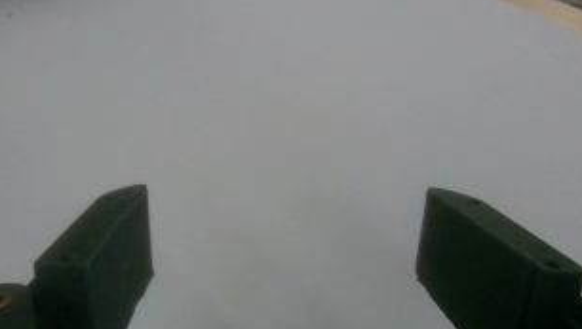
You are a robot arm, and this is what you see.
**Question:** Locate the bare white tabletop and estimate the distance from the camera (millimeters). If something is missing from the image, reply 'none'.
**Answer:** (272, 78), 276 millimeters

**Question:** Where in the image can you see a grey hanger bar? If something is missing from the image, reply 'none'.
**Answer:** none

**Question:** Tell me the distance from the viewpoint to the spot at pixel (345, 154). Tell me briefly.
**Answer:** 239 millimeters, roughly.

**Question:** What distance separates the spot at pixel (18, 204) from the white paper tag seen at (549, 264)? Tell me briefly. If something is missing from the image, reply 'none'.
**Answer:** none

